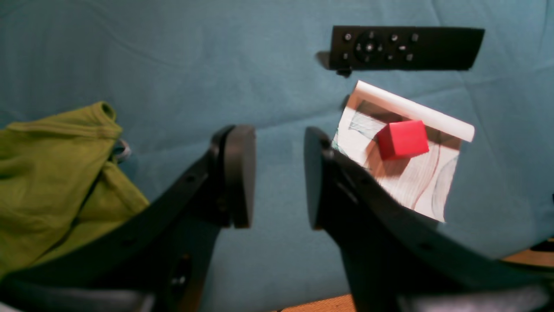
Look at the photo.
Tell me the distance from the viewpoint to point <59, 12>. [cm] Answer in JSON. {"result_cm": 27.0}
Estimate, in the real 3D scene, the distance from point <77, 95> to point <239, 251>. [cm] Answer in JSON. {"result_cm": 23.4}
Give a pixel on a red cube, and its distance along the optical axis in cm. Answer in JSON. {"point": [402, 138], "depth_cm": 21.0}
